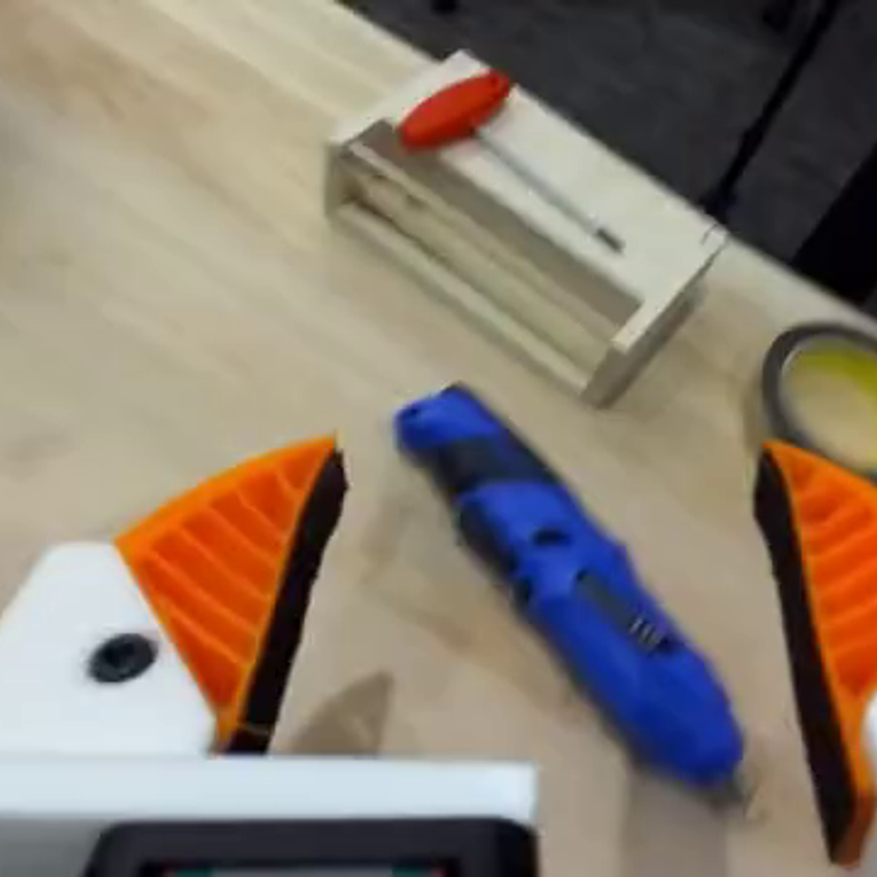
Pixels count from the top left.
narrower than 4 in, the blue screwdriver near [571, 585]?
yes

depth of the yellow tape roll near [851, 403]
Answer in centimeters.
50.0 cm

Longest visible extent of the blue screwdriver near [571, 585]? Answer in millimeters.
217 mm

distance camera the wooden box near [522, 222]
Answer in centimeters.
44.5 cm

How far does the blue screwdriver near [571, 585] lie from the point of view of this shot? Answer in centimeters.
36.5 cm

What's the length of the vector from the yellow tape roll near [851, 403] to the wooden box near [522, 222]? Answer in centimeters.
21.2 cm

